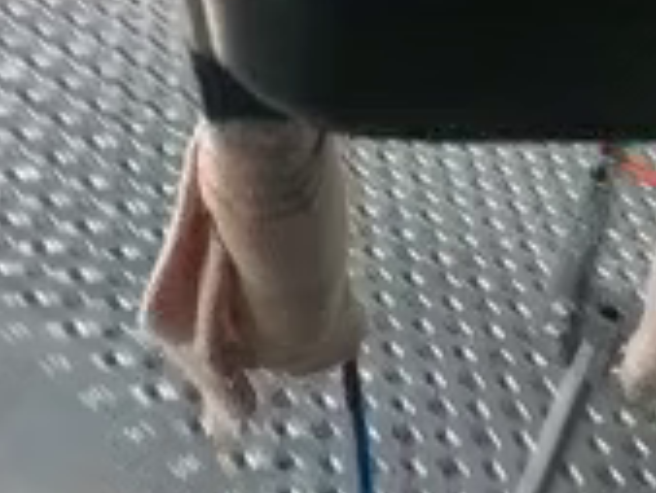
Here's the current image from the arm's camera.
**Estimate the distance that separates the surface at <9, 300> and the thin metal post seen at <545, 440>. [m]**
0.207 m

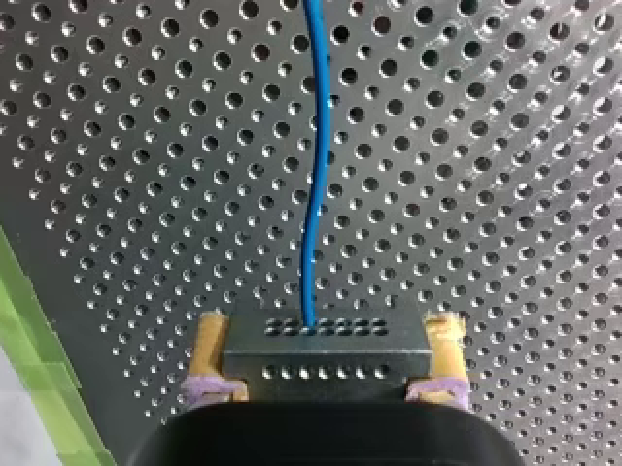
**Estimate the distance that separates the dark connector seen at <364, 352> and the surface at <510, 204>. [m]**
0.237 m

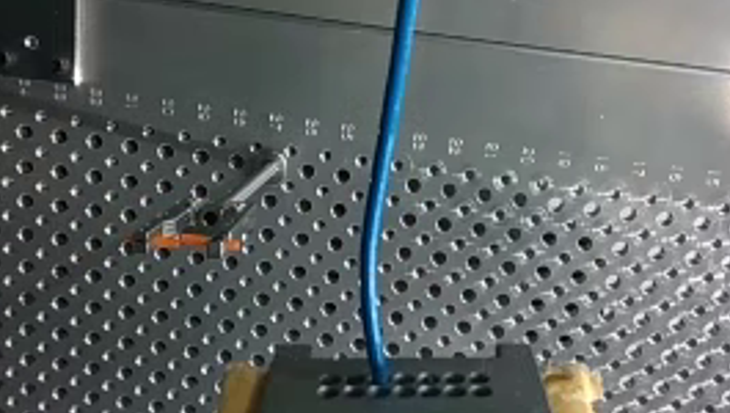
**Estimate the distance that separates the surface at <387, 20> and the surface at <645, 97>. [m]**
0.142 m

